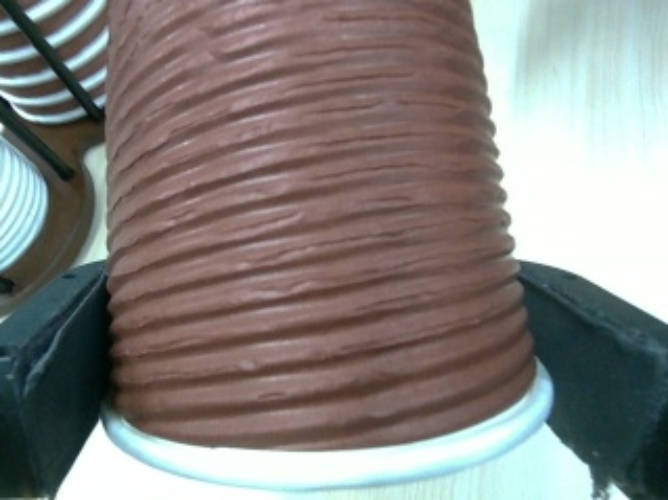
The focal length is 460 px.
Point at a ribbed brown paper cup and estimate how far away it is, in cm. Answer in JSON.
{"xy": [319, 327], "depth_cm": 5.5}
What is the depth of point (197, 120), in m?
0.062
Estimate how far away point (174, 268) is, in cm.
6.3
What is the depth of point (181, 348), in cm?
6.1
